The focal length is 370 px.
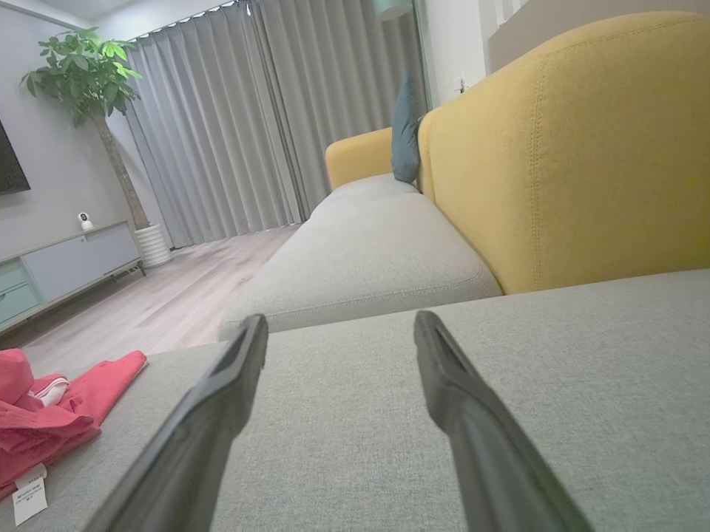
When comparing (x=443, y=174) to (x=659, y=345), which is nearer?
(x=659, y=345)

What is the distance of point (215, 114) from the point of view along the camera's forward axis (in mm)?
3662

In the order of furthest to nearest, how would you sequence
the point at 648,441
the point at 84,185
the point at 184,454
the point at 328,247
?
the point at 84,185 → the point at 328,247 → the point at 648,441 → the point at 184,454

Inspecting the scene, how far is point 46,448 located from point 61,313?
2832 millimetres

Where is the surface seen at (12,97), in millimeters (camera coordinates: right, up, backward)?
(-2469, 1223, -2510)

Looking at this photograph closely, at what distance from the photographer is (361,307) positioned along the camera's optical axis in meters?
0.655

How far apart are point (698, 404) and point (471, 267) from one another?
1.507 feet

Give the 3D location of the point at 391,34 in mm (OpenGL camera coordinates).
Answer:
(318, 2040, -3376)

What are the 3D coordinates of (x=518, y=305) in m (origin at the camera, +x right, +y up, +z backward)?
(0.189, -0.046, -0.427)

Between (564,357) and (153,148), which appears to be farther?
(153,148)

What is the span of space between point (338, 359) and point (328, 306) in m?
0.291

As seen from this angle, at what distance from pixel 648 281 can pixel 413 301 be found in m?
0.321

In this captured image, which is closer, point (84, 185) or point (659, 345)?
point (659, 345)

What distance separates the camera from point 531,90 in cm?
52.9

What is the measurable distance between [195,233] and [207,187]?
544mm

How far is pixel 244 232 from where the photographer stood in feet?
13.132

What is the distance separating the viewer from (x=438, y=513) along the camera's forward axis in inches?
7.85

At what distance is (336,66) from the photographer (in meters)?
3.483

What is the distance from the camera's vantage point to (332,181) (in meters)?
2.983

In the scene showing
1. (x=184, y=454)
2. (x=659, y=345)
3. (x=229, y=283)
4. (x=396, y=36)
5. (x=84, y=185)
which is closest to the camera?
(x=184, y=454)

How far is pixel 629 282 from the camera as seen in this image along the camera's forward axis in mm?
446

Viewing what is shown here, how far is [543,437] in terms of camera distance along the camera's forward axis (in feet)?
0.768

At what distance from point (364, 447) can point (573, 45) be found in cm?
56.2
